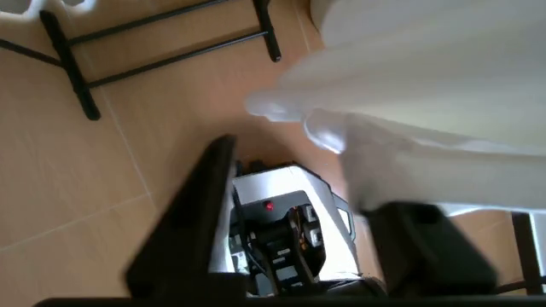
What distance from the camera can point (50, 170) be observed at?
1.054 metres

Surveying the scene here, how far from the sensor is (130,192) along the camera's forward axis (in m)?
1.114

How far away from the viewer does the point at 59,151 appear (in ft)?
3.457

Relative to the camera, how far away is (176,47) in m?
1.091

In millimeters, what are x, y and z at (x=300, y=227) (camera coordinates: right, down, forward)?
(113, 289, 1075)

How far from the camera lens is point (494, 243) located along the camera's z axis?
1.621 meters

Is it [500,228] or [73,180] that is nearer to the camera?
[73,180]

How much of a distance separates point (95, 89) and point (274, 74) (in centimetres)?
69.2

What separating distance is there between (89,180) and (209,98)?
1.852 ft

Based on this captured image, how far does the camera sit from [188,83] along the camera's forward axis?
1.115 m

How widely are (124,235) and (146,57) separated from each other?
2.335 feet

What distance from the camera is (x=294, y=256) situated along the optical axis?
98.1cm

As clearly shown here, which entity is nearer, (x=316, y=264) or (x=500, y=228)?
(x=316, y=264)

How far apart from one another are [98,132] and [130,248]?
48.1cm

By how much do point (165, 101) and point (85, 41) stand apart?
1.132ft

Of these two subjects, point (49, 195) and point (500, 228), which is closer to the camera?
point (49, 195)

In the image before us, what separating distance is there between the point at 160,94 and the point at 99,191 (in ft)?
1.480

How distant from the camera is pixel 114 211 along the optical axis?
1110 millimetres

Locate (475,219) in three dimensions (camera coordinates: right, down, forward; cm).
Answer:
(115.8, 38.7, 157.9)

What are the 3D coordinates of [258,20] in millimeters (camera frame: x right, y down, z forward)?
(-53, -529, 1137)

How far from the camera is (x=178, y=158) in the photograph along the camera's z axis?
3.723 ft
